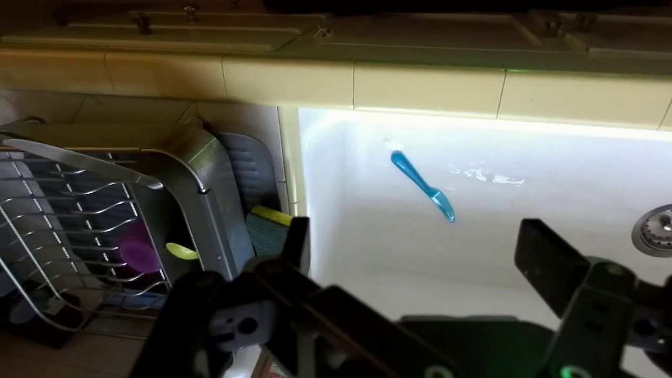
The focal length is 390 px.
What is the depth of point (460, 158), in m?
0.64
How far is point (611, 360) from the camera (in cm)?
7.3
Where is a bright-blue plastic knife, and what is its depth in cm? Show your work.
Pixel: (422, 185)
Edges: (392, 151), (455, 217)
Size in the image = √((455 - 392)² + (217 - 151)²) = 91 px
True size ≈ 16.9 cm
Depth = focal length × true size / size in the image = 390 × 16.9 / 91 = 72.4 cm
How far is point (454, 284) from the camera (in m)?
0.77
